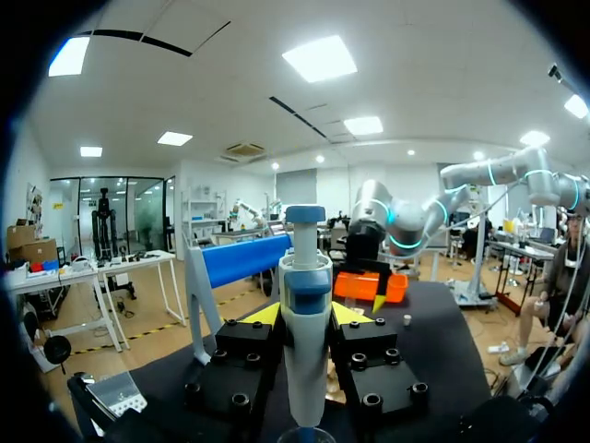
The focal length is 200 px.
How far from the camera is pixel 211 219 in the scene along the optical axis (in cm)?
456.5

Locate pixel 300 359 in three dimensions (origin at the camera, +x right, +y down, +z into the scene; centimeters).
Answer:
(-0.2, 7.1, 9.1)

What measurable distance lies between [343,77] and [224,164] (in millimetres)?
4290

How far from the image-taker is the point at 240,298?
2380mm

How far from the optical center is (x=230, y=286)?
2.79 meters

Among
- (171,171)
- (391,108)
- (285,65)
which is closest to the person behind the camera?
(285,65)

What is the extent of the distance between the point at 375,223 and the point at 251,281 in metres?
2.98

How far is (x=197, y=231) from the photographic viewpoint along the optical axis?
4.24 metres

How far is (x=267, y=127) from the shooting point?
3.08 m

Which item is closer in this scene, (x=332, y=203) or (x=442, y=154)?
(x=442, y=154)

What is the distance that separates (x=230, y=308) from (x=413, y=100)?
360.9 cm

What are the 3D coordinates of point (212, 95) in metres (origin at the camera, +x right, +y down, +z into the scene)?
(-1.166, -1.711, 1.840)

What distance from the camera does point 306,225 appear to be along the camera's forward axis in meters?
0.10

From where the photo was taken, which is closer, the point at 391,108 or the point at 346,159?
the point at 391,108

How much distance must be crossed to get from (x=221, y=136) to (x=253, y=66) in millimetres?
2040

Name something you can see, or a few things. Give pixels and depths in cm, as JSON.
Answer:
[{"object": "white-and-blue plastic pipette", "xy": [304, 369], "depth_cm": 9.2}]

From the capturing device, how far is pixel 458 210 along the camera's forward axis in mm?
4014

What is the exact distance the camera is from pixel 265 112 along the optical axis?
2.50m
